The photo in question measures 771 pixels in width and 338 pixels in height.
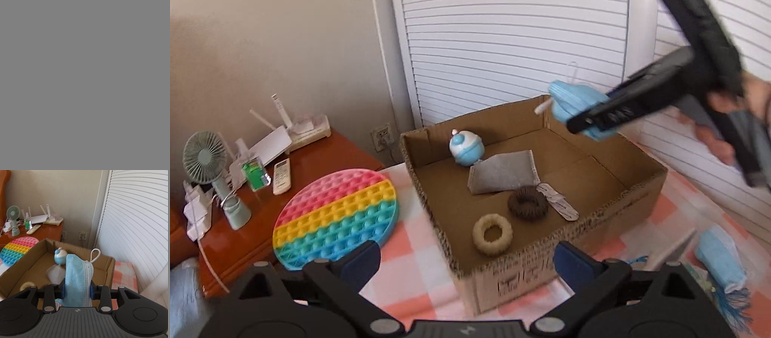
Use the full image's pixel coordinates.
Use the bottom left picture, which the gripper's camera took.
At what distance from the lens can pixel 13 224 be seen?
1.652 ft

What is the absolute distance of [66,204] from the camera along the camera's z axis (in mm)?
755

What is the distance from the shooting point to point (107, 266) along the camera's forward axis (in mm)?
311

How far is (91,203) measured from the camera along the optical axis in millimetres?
774

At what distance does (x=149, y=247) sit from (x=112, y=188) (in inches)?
20.75

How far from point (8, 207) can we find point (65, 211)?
22.99 inches

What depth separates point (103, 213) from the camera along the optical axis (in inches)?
30.26

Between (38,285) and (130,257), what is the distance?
15.40 inches

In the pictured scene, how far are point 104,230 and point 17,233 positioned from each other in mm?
662

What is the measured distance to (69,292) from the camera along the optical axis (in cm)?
11.1

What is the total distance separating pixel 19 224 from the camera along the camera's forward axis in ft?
1.805

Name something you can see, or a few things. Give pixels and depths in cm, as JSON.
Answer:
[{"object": "folded blue face mask", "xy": [78, 277], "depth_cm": 11.8}]

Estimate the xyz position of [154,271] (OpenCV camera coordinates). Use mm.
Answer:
(241, 56, 257)

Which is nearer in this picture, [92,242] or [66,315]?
[66,315]

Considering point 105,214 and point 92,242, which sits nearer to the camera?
point 105,214

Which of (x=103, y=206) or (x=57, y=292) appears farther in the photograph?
(x=103, y=206)

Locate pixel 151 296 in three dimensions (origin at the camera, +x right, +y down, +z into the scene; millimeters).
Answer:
(205, 121, 214)

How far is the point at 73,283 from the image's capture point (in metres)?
0.115
